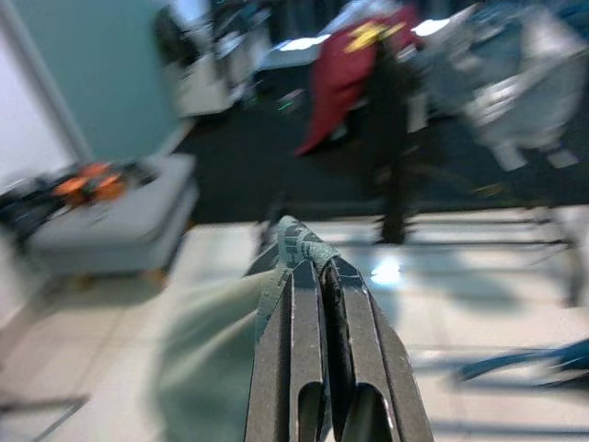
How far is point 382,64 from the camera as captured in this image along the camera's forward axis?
0.91 meters

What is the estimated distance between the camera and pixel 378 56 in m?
0.93

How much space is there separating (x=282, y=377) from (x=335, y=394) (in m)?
0.01

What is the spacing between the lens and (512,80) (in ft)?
2.83

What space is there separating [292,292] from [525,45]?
0.99 m

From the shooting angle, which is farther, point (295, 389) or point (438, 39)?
point (438, 39)

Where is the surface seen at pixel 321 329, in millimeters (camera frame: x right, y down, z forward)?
(5, 22, 75)

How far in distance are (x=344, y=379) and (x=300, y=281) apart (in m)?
0.03

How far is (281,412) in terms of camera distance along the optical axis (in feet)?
0.20

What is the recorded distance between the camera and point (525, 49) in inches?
32.69

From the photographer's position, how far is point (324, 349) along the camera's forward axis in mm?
73

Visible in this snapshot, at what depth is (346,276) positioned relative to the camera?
8.8cm

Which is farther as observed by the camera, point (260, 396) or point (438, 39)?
point (438, 39)

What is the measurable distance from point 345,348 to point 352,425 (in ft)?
0.04

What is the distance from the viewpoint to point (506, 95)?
2.878 ft

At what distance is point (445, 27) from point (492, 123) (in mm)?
280

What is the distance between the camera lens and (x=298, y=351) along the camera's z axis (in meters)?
0.07

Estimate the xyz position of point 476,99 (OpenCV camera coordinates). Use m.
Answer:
(0.460, -0.308, 0.951)

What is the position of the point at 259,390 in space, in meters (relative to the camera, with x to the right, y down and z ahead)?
(-0.007, 0.030, 0.066)
